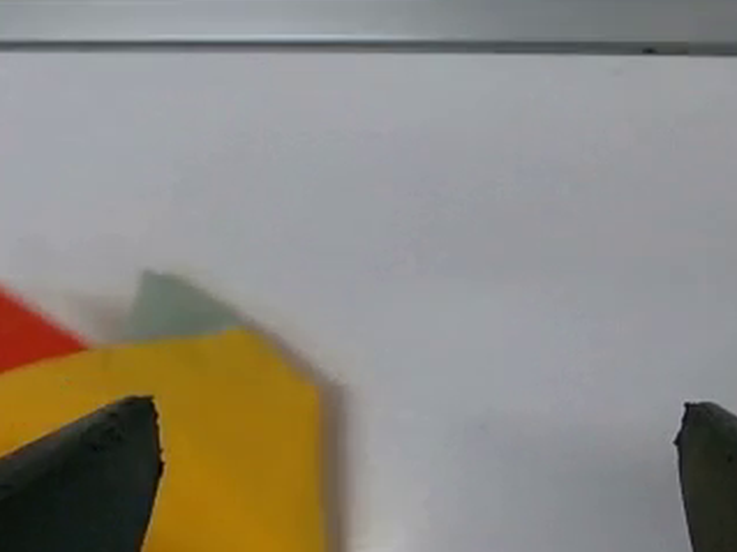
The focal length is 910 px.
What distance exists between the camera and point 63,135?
384 mm

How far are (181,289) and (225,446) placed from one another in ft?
0.26

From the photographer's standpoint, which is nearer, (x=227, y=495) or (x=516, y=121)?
(x=227, y=495)

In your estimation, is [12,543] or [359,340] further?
[359,340]

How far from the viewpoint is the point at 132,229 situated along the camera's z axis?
36.8cm

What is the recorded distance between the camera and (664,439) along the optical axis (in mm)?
312

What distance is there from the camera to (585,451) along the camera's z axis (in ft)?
1.04

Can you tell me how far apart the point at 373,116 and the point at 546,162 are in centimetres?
7.1

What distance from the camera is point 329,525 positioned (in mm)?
326

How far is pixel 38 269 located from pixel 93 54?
0.305 ft

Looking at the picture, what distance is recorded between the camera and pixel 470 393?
0.33 metres

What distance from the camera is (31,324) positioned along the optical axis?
1.024ft

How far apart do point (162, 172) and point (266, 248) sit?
2.16 inches

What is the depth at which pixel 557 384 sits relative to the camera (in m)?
0.32

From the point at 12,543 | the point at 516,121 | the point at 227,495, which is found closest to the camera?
the point at 12,543

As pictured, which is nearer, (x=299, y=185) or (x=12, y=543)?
(x=12, y=543)

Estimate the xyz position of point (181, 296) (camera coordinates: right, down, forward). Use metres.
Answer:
(-0.071, 0.008, 0.353)

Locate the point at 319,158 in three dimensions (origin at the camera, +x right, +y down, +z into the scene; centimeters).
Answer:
(-1.8, -4.6, 36.2)

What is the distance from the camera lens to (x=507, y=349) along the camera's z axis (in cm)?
33.0

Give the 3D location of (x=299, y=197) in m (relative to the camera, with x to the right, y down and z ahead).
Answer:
(-0.026, -0.030, 0.359)

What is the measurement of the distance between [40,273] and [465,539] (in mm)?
196

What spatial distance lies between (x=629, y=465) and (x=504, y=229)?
9.8 centimetres

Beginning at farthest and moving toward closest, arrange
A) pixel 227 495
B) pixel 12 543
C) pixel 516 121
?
pixel 516 121
pixel 227 495
pixel 12 543
